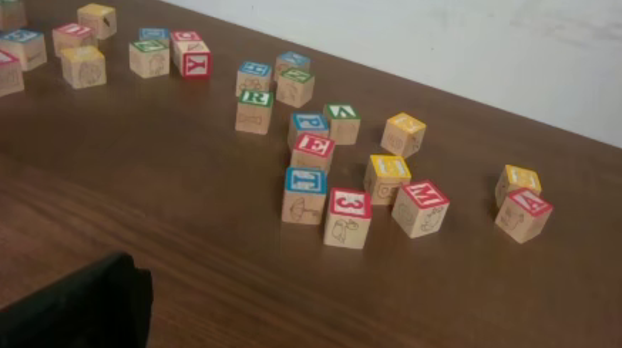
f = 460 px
Not the length, the width: how wide is the block at x=349, y=212? 3.2 centimetres
How far does the blue-faced cube at x=254, y=73 lie from the point of view of this shot? 48.8 centimetres
